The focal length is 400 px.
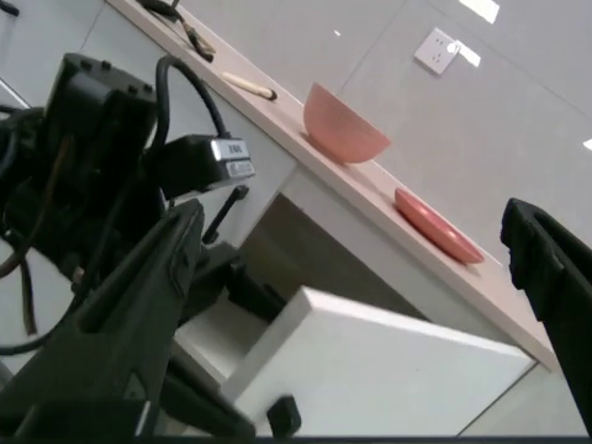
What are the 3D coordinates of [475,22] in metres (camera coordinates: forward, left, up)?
(0.952, -0.440, 0.490)

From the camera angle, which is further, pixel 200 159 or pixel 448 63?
pixel 448 63

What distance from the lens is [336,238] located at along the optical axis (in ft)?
1.682

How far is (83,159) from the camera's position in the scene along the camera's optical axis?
22.2cm

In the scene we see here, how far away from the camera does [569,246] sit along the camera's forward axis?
0.306ft

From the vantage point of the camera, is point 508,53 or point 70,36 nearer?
point 70,36

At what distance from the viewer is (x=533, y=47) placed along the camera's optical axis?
2.990 feet

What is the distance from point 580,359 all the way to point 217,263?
21.5 cm

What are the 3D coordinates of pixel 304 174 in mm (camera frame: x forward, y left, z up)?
(522, -11, 61)

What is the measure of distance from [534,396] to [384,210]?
0.858 ft

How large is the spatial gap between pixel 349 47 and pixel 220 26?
411 millimetres

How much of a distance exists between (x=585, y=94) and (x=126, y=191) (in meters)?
1.045

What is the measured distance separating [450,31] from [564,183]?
46.6 cm

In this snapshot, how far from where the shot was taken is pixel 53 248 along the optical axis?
9.28 inches

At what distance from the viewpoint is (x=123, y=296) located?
0.286ft

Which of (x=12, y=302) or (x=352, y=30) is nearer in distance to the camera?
(x=12, y=302)

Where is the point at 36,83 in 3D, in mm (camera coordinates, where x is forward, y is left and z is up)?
(681, 419, 225)

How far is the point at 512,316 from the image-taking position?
44.6 centimetres

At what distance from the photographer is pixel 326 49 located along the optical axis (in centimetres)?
110.1

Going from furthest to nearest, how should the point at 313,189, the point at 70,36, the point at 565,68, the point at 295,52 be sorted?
the point at 295,52 → the point at 565,68 → the point at 70,36 → the point at 313,189

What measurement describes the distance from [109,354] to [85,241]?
0.591ft

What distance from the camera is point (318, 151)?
55.6 cm

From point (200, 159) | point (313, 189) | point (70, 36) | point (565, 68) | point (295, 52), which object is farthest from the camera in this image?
point (295, 52)
